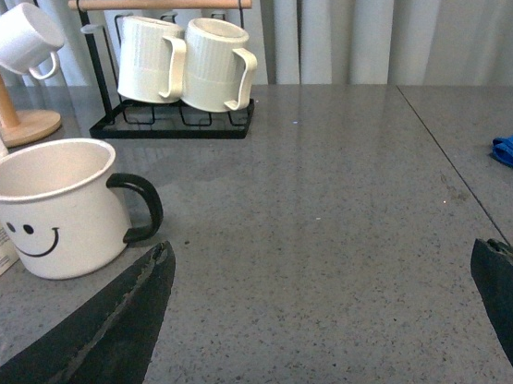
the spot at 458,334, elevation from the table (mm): 0
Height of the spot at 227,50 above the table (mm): 129
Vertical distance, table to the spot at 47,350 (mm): 170
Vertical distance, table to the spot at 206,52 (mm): 127
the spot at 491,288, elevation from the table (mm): 155
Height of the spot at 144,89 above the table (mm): 79
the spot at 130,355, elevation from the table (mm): 155
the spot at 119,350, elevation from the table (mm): 160
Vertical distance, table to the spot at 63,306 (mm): 0
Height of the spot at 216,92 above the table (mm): 77
